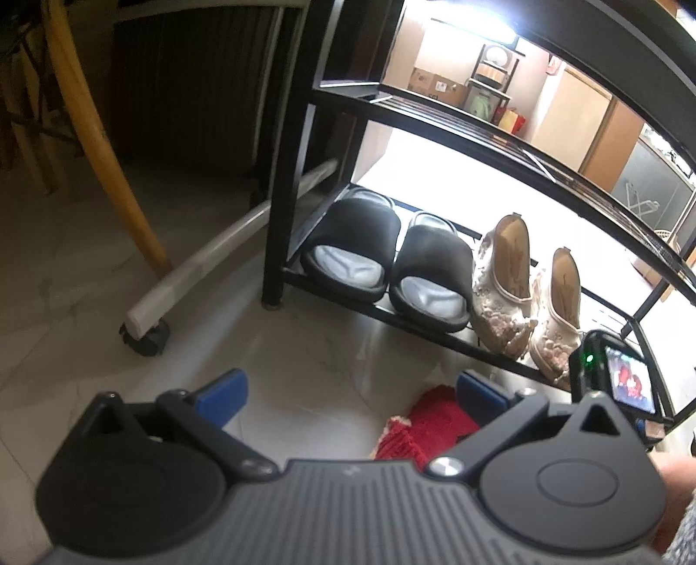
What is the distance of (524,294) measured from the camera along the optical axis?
0.408 meters

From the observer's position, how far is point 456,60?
202.7cm

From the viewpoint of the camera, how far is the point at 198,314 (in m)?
0.369

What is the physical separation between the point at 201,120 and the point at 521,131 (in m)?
2.630

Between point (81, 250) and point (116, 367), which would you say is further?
point (81, 250)

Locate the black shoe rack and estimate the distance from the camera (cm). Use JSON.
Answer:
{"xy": [435, 330], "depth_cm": 37.1}

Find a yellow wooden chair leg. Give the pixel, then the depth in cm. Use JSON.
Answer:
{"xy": [100, 144], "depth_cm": 22.1}

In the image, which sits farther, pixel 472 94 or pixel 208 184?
pixel 472 94

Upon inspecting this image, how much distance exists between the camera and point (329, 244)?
39.6cm

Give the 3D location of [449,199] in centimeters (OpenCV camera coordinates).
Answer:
(27.3, -27.9, 84.0)

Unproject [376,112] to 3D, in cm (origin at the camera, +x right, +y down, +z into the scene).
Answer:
(2.1, -15.6, 23.7)

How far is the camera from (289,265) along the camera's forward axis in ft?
1.258

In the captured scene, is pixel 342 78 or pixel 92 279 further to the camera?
pixel 342 78

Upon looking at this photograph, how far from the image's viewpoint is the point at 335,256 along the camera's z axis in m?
0.392

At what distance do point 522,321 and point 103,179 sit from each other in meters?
0.508

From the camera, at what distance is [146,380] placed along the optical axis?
0.287 m

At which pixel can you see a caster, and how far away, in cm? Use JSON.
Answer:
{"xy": [148, 339], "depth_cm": 29.3}

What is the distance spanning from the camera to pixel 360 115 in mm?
242

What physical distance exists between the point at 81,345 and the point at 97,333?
0.027 meters

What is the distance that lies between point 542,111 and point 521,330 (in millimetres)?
2435
